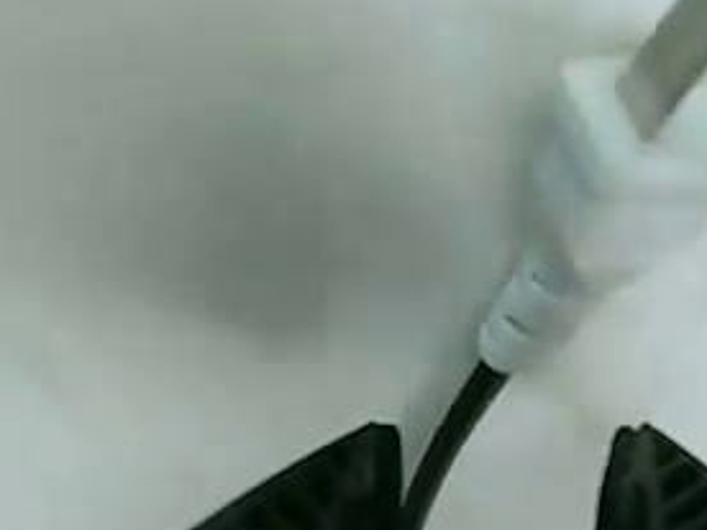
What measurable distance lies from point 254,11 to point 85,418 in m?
0.06

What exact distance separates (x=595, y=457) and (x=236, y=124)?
6.0 centimetres

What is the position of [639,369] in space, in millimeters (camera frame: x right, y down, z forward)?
(34, 12, 134)

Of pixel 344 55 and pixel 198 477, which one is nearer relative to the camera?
pixel 344 55

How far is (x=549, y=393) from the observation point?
0.14 metres

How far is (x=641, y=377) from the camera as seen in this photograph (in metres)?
0.14

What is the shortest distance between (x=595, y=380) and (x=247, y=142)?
0.05 meters

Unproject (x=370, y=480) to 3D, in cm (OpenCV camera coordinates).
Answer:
(0.2, 2.3, 12.3)

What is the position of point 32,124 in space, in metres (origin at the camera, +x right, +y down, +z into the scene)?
(-0.035, -0.015, 0.131)

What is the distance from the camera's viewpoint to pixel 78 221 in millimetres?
137

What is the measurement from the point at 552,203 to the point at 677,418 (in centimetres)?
3.5

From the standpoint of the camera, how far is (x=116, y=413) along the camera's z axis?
6.01 inches

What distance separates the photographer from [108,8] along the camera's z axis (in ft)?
0.40

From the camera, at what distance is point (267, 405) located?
14.8 cm

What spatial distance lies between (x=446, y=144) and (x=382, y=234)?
1.4 cm

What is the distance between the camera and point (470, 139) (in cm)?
12.3

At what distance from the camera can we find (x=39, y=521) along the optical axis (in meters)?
0.17

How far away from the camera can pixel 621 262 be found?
0.403 ft

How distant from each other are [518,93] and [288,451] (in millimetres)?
59

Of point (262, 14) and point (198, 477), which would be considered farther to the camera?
point (198, 477)
